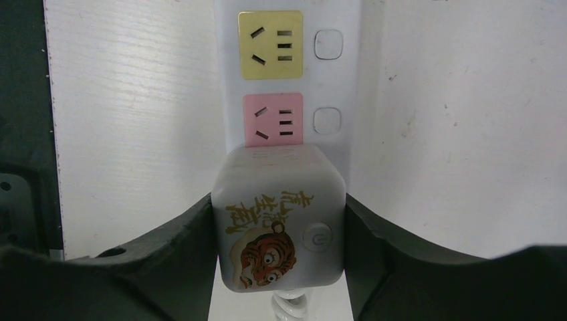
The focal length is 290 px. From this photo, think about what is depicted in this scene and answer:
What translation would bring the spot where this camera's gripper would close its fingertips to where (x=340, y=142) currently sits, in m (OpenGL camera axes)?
(0.035, 0.030, -0.025)

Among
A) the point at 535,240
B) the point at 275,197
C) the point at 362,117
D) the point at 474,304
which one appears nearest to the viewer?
the point at 474,304

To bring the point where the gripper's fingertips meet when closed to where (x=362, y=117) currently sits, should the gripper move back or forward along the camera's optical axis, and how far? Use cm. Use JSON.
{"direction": "forward", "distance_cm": 5.0}

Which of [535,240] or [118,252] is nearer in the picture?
[118,252]

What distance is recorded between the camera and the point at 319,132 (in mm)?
170

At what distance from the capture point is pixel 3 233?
0.678 ft

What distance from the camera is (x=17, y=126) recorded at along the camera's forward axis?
7.11 inches

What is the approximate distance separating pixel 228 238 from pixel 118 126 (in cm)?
12.3

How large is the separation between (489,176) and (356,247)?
181mm

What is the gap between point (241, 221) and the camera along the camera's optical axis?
0.114 metres

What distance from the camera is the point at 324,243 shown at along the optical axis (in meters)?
0.120

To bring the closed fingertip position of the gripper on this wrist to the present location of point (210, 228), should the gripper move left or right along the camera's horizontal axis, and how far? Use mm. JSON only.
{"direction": "left", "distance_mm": 29}

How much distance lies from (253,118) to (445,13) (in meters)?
0.141

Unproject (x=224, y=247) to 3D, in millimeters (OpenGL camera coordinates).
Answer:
(-24, -34, -117)

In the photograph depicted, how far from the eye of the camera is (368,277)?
96 millimetres

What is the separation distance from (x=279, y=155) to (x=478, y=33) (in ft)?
0.529

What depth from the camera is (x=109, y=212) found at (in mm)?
204

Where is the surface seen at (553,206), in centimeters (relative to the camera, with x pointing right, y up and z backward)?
(22.9, -3.7, -24.4)

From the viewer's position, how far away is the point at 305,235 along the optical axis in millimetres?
118

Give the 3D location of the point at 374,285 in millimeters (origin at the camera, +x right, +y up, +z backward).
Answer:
(28, -38, -88)

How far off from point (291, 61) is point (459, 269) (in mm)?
133

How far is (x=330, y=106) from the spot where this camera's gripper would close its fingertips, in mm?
60

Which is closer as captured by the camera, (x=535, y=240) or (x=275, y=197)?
(x=275, y=197)

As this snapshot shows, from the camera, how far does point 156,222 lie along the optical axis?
0.688ft

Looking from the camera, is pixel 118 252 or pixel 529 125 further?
pixel 529 125

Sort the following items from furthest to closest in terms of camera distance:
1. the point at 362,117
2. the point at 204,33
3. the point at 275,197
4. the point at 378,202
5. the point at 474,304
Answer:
the point at 378,202 > the point at 362,117 > the point at 204,33 > the point at 275,197 > the point at 474,304

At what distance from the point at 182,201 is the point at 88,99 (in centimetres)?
8.8
